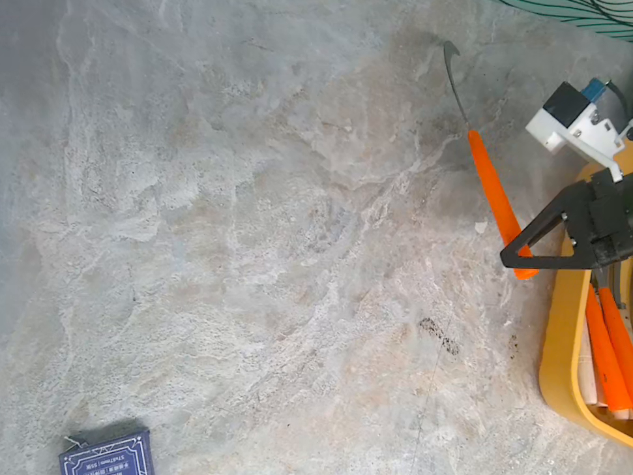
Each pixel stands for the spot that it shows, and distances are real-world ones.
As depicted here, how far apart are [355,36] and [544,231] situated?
312 millimetres

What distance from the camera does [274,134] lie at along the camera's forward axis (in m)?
0.479

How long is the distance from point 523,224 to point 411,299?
19.1cm

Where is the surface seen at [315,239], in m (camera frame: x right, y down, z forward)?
(0.001, 0.004, 0.457)

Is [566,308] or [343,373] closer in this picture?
[343,373]

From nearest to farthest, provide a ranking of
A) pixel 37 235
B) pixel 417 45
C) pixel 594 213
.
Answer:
1. pixel 594 213
2. pixel 37 235
3. pixel 417 45

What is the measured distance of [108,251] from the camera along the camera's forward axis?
40.5 cm

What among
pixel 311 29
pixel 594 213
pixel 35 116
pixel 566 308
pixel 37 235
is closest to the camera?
pixel 594 213

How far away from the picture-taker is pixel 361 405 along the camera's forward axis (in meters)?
0.419

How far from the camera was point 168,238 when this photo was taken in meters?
0.420

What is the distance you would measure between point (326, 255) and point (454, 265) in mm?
153

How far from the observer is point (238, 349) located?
0.406 meters

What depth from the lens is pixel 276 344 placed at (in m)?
0.416

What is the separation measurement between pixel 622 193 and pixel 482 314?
0.670ft

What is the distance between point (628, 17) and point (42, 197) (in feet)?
2.669

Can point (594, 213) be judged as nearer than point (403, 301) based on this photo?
Yes

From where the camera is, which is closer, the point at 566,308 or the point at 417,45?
the point at 566,308

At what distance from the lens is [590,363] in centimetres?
47.1

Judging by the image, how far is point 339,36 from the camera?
0.538 meters

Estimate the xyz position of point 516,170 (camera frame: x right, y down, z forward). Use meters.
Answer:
(0.260, -0.079, 0.558)

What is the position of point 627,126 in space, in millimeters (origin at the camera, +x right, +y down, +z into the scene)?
(263, -86, 358)

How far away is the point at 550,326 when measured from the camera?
1.588 ft

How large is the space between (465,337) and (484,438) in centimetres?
10.7
